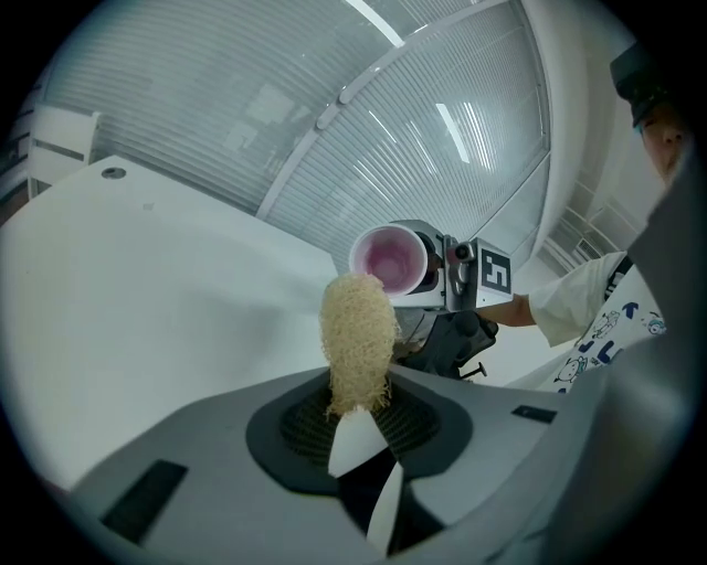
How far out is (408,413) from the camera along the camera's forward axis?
0.221 ft

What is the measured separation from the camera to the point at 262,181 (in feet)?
1.410

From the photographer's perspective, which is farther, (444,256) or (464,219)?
(464,219)

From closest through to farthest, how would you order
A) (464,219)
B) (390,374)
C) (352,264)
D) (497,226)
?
(390,374), (352,264), (464,219), (497,226)

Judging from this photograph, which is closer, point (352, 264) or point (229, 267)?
point (352, 264)

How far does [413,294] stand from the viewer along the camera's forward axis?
0.173 metres

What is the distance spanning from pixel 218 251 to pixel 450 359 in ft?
4.984

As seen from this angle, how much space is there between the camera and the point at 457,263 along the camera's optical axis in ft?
0.598

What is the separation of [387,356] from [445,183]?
826 millimetres

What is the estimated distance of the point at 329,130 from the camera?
15.06 inches

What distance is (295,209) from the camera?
52.9cm

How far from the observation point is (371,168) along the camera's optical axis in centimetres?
50.8

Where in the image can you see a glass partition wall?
(363, 120)

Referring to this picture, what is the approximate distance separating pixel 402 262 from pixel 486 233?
127.5 cm

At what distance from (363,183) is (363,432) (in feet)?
2.244

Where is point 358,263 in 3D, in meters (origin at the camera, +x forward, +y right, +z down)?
(0.166, 0.007, -0.016)

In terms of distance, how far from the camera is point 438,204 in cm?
70.8

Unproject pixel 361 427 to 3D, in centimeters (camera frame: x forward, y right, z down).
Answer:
(23.8, 1.8, 26.7)

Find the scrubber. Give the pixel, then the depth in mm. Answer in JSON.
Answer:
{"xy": [357, 340], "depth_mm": 96}
